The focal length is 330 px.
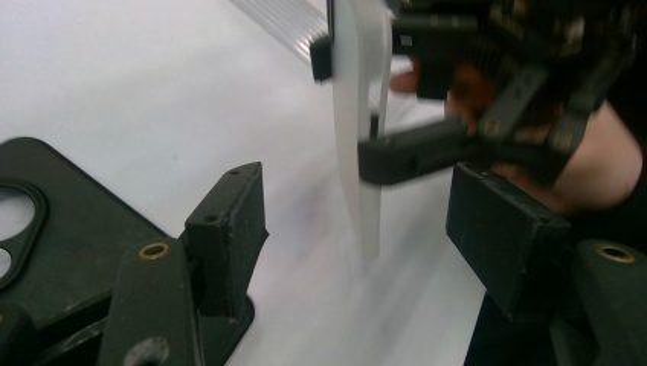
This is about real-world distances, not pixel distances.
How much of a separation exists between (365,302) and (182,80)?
0.218 metres

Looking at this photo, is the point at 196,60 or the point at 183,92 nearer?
the point at 183,92

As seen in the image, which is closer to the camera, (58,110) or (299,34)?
(58,110)

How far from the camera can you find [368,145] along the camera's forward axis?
12.1cm

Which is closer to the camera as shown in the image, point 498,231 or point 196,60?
point 498,231

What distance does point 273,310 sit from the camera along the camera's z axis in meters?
0.202

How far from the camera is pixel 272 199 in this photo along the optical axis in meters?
0.240

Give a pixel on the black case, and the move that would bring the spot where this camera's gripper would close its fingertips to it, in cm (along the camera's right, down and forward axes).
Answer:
(69, 229), offset (-13.9, 2.2, 5.5)

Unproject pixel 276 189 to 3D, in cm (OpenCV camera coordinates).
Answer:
(-3.5, 0.5, 24.6)

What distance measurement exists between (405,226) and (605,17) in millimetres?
188

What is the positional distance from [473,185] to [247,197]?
0.203 ft

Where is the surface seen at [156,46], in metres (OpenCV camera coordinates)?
(-0.134, -0.109, 0.263)

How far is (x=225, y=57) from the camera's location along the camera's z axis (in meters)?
0.290

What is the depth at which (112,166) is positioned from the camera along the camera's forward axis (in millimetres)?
203

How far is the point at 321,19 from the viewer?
15.11 inches

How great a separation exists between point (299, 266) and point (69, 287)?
125 millimetres

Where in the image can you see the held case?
(359, 130)

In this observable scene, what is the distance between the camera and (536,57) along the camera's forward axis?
0.465 ft

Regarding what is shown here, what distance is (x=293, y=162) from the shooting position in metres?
0.265
